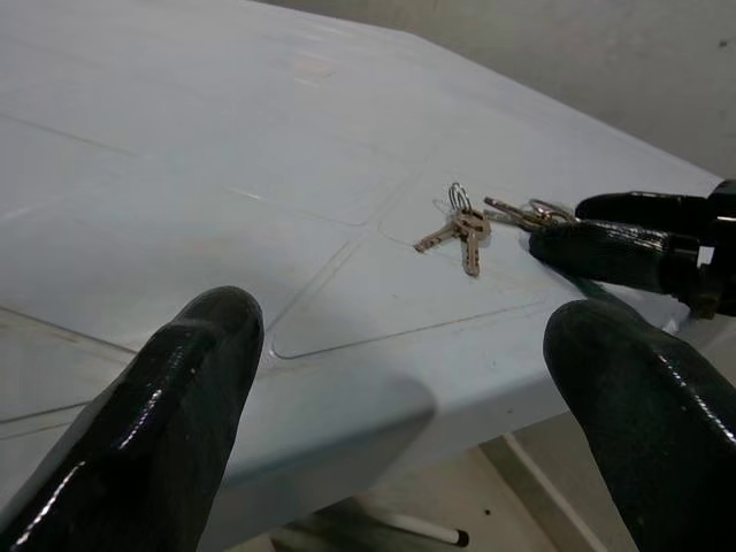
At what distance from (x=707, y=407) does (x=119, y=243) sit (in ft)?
0.609

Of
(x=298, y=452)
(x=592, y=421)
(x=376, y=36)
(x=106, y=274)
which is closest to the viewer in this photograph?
(x=592, y=421)

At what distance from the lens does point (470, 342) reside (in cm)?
18.3

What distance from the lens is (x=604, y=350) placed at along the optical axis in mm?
82

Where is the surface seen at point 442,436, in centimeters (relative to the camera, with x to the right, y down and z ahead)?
(2.4, 5.7, 16.6)

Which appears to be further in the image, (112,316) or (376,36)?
(376,36)

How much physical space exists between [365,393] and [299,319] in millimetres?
38

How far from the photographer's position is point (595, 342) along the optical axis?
0.085 metres

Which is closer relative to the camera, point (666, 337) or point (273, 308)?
point (666, 337)

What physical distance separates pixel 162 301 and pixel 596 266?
0.195 metres

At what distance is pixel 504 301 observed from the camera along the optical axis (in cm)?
21.2

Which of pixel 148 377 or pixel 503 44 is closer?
pixel 148 377

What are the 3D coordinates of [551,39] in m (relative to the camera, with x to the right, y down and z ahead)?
(0.336, -0.451, 0.871)

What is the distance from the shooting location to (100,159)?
0.731 ft

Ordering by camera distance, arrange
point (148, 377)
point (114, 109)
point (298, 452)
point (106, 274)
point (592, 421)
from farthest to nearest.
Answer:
point (114, 109)
point (106, 274)
point (298, 452)
point (592, 421)
point (148, 377)

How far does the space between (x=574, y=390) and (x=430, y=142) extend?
12.02 inches

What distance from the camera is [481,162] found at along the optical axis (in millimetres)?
356

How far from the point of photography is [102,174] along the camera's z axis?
0.212m

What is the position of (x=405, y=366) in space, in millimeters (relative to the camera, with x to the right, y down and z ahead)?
(11, 32, 164)

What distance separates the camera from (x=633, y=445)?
0.241 feet

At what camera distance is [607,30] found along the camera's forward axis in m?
0.850

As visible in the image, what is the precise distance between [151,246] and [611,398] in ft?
0.545

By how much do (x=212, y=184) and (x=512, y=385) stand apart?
0.168 metres
